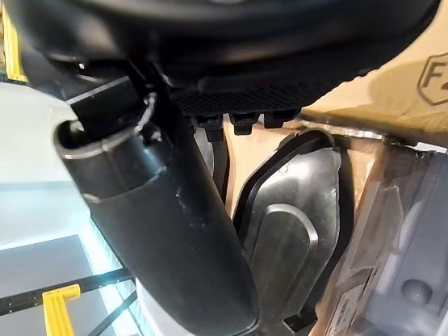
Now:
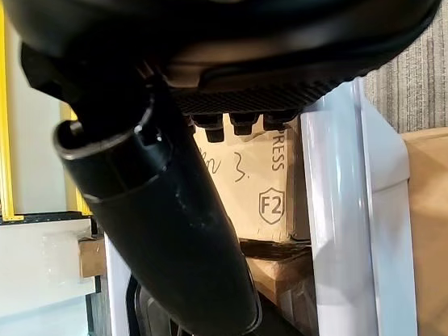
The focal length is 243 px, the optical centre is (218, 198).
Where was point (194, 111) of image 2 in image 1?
on the gripper
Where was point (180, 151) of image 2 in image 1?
on the gripper
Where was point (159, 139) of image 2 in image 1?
on the gripper
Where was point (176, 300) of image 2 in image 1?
on the gripper
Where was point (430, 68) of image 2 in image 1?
out of view
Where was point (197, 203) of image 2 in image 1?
on the gripper
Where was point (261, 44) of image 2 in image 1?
on the gripper
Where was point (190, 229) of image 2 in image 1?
on the gripper
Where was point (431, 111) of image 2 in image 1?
out of view
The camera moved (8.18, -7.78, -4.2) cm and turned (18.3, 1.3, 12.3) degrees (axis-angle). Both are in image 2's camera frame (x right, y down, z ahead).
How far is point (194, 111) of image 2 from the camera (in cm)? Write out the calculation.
In image 1: it moves with the camera, so can't triangulate
Depth ≈ 8.4 cm
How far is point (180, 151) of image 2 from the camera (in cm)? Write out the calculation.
In image 1: it moves with the camera, so can't triangulate
Depth ≈ 6.3 cm
